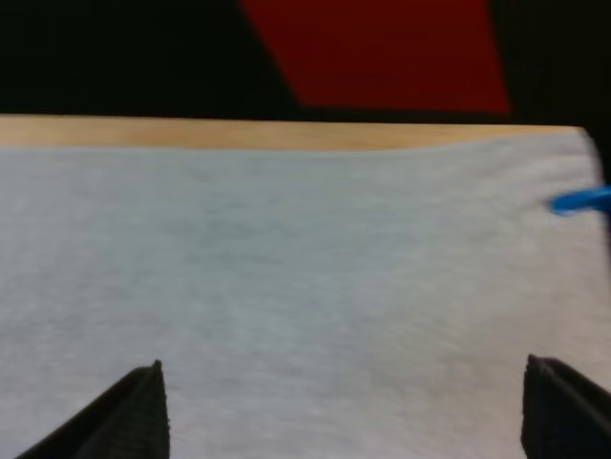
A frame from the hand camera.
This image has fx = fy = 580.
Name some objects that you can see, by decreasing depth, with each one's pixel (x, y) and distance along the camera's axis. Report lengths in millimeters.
- blue plastic object: [593, 199]; 436 mm
- white cloth: [393, 304]; 408 mm

